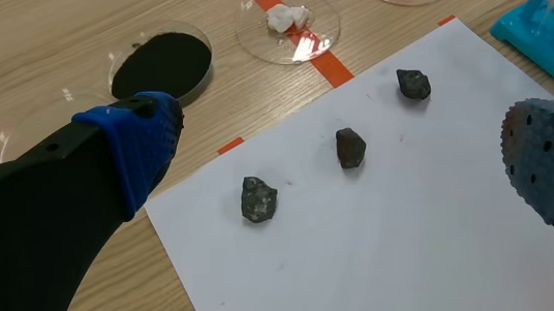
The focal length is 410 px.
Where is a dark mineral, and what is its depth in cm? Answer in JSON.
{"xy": [257, 195], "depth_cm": 25.3}
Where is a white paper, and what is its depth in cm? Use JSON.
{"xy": [417, 251], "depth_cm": 25.1}
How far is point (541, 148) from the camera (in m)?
0.096
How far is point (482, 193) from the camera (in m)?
0.271
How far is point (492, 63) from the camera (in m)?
0.330
